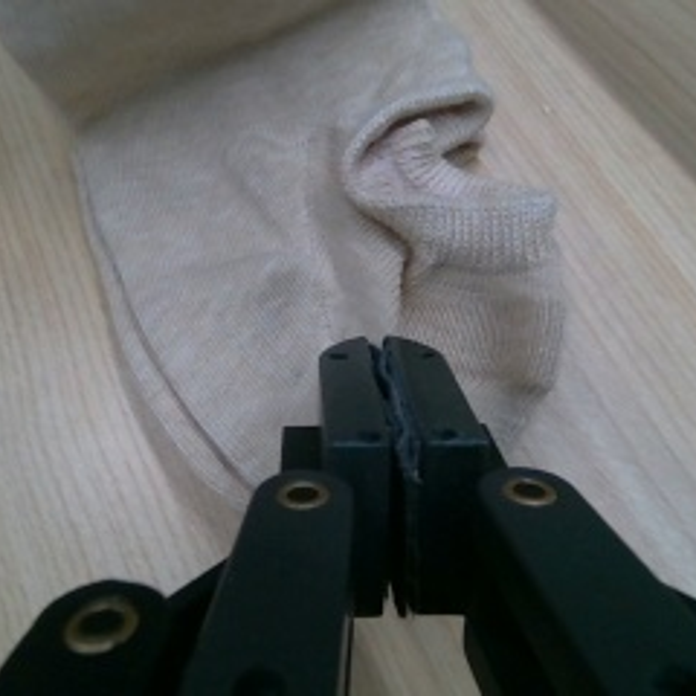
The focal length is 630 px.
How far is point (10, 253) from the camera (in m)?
0.134
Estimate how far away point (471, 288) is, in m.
0.106
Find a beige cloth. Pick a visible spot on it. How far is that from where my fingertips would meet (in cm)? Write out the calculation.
Where the fingertips would meet: at (370, 384), depth ≈ 11.2 cm
Beige cloth: at (297, 227), depth ≈ 11.8 cm
Forward = object depth - fingertip depth = 11.8 - 11.2 = 0.6 cm
Right of the fingertips ≈ -1.3 cm
Down from the fingertips ≈ -2.9 cm
Total distance = sqrt(forward^2 + right^2 + down^2) = sqrt(0.6^2 + (-1.3)^2 + (-2.9)^2) = 3.2 cm
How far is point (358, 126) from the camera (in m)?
0.120
